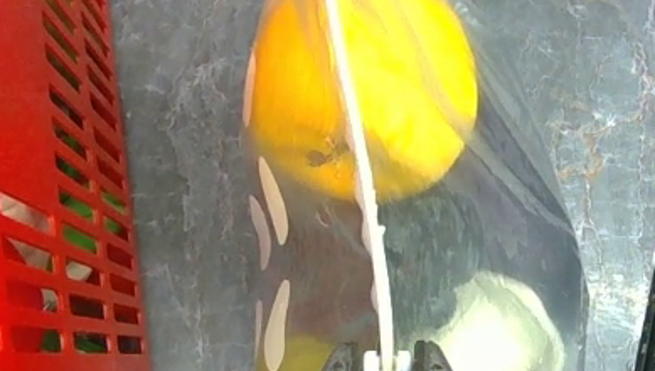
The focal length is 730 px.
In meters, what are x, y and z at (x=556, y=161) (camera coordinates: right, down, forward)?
(0.123, -0.013, 0.384)

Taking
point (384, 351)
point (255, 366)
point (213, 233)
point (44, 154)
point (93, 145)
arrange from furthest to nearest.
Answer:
point (213, 233), point (255, 366), point (93, 145), point (44, 154), point (384, 351)

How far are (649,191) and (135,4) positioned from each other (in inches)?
12.20

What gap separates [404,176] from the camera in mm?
220

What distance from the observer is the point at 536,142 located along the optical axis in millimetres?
388

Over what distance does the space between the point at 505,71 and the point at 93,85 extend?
21.7cm

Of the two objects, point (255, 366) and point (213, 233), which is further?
point (213, 233)

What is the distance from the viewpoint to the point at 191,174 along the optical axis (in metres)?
0.41

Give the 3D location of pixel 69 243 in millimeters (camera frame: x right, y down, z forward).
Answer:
(-102, 24, 299)

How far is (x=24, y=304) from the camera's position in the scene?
0.826ft

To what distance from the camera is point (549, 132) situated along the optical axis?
0.39 m

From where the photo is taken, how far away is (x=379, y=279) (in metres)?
0.14

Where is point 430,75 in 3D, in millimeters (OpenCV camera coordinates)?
(33, -34, 230)

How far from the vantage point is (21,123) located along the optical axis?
0.28m

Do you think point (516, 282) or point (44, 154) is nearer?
point (516, 282)

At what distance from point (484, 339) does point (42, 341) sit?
15.5 centimetres

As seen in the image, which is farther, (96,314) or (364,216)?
(96,314)

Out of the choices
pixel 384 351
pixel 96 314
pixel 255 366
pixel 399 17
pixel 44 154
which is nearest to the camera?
pixel 384 351

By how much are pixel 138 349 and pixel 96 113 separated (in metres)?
0.12

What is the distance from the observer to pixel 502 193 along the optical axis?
24.5 cm

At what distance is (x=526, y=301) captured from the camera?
0.23 m

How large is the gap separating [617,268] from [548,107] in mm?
96

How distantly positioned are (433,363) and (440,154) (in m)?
0.11
